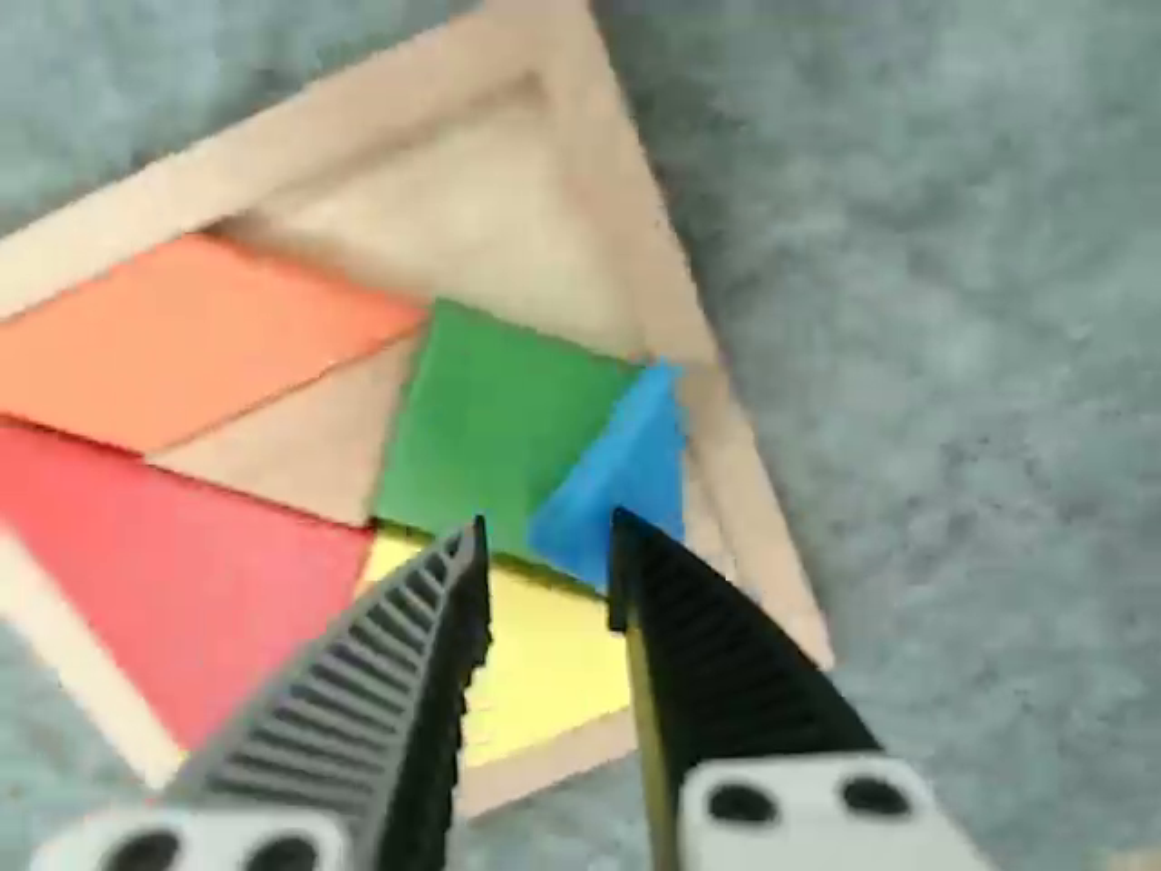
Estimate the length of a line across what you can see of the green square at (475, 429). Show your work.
Physical span ≈ 2.8 cm
Edges: (403, 406), (574, 462)
Span in the image = √((574 − 403)² + (462 − 406)²) = 180 px
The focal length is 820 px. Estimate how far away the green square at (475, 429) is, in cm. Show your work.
Distance = focal length × physical span ÷ span in the image = 820 × 2.8 ÷ 180 = 12.8 cm
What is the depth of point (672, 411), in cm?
12.9
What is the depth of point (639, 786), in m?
0.17
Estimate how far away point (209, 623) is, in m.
0.14
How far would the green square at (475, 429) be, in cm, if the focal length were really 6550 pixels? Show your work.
Distance = focal length × physical span ÷ span in the image = 6550 × 2.8 ÷ 180 = 101.9 cm
